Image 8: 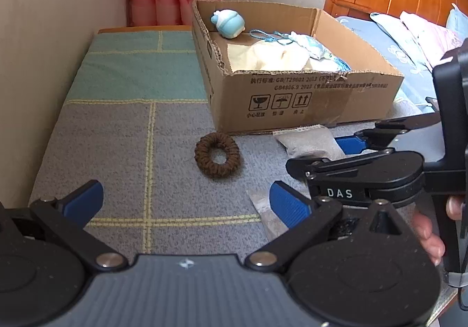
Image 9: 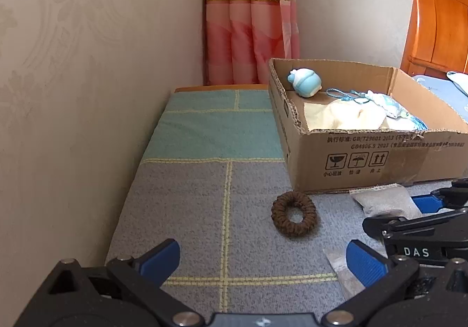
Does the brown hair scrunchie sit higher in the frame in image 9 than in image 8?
No.
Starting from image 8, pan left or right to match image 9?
Left.
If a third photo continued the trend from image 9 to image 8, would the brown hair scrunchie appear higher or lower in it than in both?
Higher.
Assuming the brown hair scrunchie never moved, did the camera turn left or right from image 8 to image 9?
Left.
